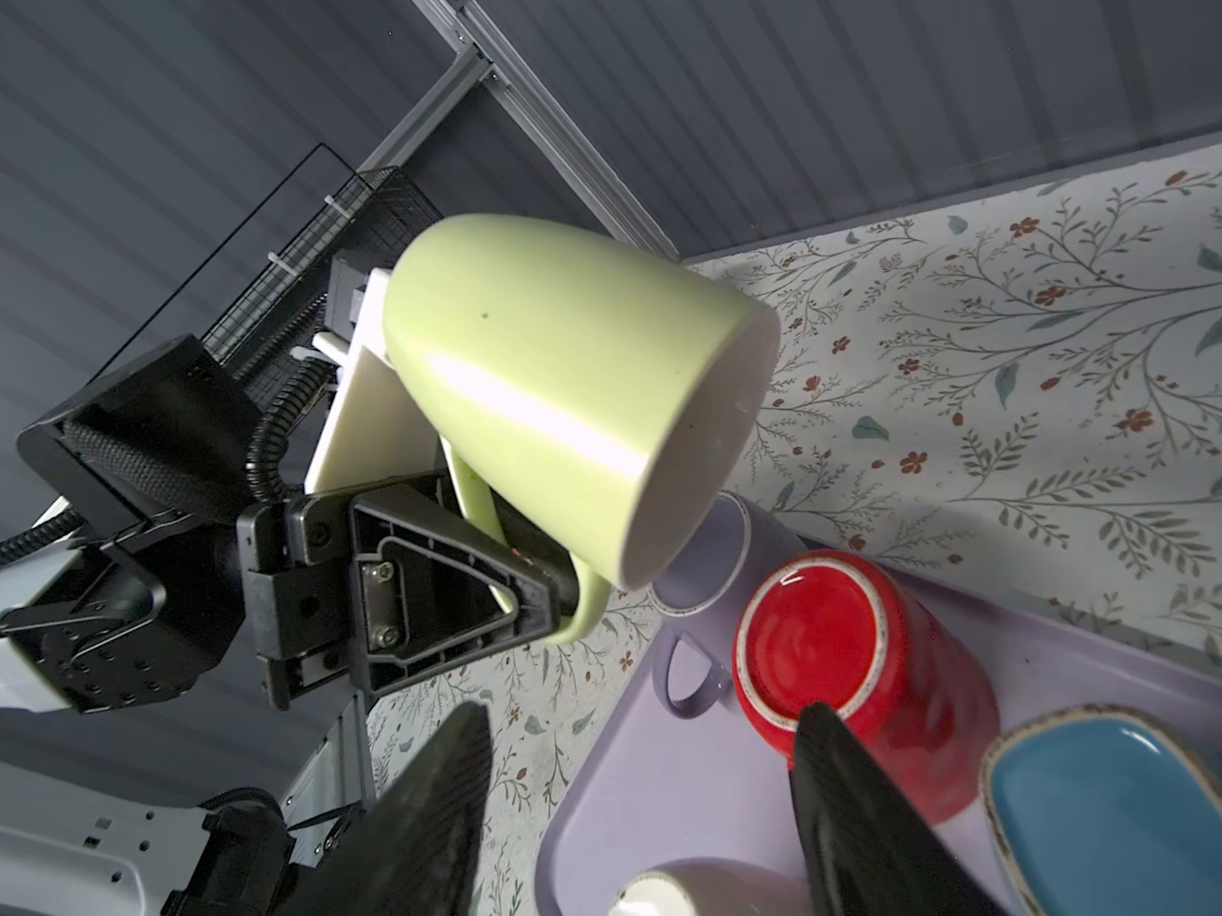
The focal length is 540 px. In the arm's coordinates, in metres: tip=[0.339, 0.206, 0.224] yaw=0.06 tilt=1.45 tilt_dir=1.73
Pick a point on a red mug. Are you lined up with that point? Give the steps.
Red mug: pixel (841, 642)
Where the gripper would land if it went straight down: below the picture
Offset right in the picture ≈ 0.000 m
Offset up in the picture ≈ 0.079 m
Picture right, in the arm's axes = (cos(yaw), sin(yaw)) = (cos(0.06), sin(0.06)) = (0.998, 0.060)
Picture up, in the arm's axes = (-sin(yaw), cos(yaw)) = (-0.060, 0.998)
Move = offset right × picture right + offset up × picture up = 0.000 × (0.998, 0.060) + 0.079 × (-0.060, 0.998) = (-0.005, 0.079) m
Goal = tip + move = (0.339, 0.206) + (-0.005, 0.079) = (0.334, 0.285) m
Distance to move = √((-0.005)² + 0.079²) = 0.079 m
Lined up (within 0.02 m)? 0.079 ≥ 0.02, so no
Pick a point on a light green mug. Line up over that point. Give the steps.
Light green mug: pixel (582, 366)
Where the gripper would land if it went straight down: below the picture
Offset right in the picture ≈ 0.010 m
Offset up in the picture ≈ 0.062 m
Picture right, in the arm's axes = (cos(yaw), sin(yaw)) = (cos(0.06), sin(0.06)) = (0.998, 0.060)
Picture up, in the arm's axes = (-sin(yaw), cos(yaw)) = (-0.060, 0.998)
Move = offset right × picture right + offset up × picture up = 0.010 × (0.998, 0.060) + 0.062 × (-0.060, 0.998) = (0.006, 0.062) m
Goal = tip + move = (0.339, 0.206) + (0.006, 0.062) = (0.345, 0.268) m
Distance to move = √(0.006² + 0.062²) = 0.062 m
Lined up to begin with (within 0.02 m)? 0.062 ≥ 0.02, so no
